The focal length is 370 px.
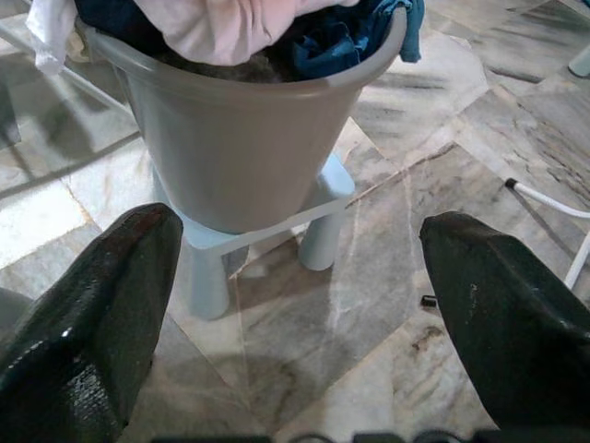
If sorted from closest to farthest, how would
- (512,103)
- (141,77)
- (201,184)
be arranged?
1. (141,77)
2. (201,184)
3. (512,103)

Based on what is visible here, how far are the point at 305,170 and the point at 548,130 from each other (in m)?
1.185

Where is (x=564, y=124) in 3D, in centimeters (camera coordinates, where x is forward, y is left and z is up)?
(129.9, -94.9, 32.4)

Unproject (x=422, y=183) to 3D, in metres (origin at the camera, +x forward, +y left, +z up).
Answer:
(1.070, -0.375, 0.098)

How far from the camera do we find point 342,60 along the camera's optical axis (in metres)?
0.354

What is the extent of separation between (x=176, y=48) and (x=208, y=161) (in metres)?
0.141

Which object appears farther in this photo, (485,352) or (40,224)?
(40,224)

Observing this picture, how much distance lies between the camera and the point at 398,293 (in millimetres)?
896

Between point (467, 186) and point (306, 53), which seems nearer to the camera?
point (306, 53)

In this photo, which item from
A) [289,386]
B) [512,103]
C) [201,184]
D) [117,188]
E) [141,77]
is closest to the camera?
[141,77]

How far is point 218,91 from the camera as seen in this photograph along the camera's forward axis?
0.972 feet

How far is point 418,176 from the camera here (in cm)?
107.9

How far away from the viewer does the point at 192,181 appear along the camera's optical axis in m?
0.474

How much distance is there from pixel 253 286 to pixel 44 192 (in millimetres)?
544

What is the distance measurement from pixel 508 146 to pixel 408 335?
0.742 metres

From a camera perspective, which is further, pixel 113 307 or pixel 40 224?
pixel 40 224

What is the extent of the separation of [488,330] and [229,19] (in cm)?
26.7

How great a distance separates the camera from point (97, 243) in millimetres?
74

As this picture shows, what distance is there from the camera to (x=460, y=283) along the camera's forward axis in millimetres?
82

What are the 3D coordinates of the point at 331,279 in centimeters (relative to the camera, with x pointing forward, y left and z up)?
(88.9, -9.6, -14.4)

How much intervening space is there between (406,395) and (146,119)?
0.727 metres

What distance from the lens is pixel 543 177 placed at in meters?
1.156

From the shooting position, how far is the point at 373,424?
29.49 inches
